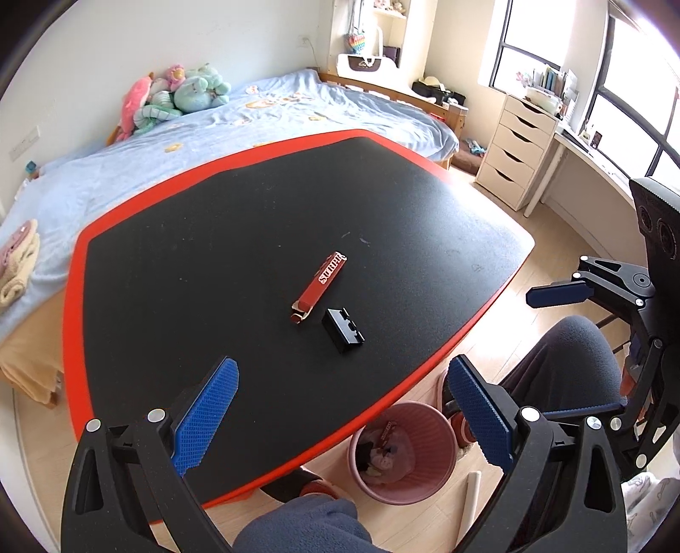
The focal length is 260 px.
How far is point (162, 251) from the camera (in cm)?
29.0
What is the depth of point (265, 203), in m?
0.360
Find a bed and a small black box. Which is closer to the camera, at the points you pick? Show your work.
Bed: at (212, 140), depth ≈ 65.9 cm
Small black box: at (342, 331), depth ≈ 23.0 cm
Comparison: 23.0 < 65.9
Answer: small black box
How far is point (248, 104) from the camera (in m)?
0.947
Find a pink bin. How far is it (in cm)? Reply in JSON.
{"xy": [404, 493], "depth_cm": 39.1}
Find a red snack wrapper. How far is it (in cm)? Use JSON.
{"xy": [318, 285], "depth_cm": 26.1}
